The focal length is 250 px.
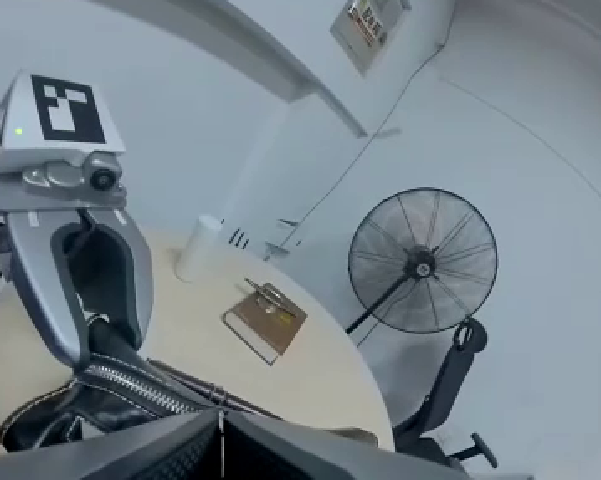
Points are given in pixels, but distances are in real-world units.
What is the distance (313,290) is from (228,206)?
3.071 feet

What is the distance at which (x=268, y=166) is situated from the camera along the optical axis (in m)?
1.434

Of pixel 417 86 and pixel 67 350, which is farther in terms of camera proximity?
pixel 417 86

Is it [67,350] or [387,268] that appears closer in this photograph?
[67,350]

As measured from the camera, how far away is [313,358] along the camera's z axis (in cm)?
65.5

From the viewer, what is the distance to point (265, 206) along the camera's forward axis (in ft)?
5.337

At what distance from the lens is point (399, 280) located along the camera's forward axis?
1.451m

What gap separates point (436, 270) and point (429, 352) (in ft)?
2.042

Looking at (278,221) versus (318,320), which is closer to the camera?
(318,320)

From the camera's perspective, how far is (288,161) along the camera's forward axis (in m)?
1.508

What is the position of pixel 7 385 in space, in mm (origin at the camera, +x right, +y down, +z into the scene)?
(-391, 189, 157)

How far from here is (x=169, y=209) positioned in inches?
45.68

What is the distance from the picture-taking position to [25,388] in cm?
17.4

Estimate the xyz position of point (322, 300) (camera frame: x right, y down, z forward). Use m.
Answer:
(0.175, 0.450, 1.928)

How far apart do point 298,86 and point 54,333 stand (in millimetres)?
1443

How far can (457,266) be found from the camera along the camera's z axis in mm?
1286

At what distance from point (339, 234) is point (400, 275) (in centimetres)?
55.2
